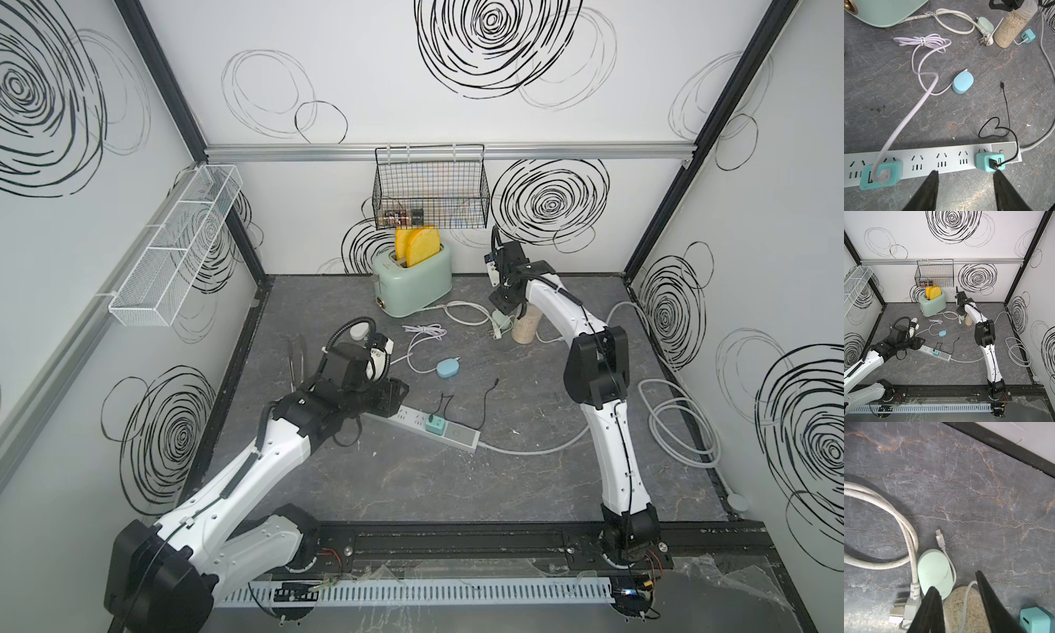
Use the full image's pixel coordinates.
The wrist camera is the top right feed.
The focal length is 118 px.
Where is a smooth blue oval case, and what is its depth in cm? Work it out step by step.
Pixel: (963, 83)
Endpoints: (953, 90), (971, 74)
Apparent span = √((971 - 953)² + (90 - 74)²) = 24 px
True span ≈ 6.2 cm
Distance from the camera = focal length × true span / apparent span = 118 × 6.2 / 24 = 30.5 cm
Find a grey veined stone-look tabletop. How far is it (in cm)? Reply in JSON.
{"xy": [852, 102], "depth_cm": 22.6}
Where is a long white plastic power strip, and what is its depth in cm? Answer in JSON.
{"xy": [929, 155], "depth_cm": 21.4}
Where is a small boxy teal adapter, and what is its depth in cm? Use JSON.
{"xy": [984, 161], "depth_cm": 20.0}
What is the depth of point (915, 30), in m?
0.321
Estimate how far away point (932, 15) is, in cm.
35.2
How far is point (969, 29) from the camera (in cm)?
39.0
